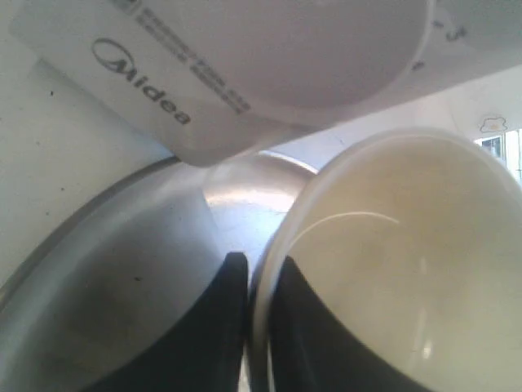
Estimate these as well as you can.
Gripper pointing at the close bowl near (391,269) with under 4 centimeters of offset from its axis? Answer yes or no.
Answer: no
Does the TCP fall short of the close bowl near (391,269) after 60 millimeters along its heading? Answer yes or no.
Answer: no
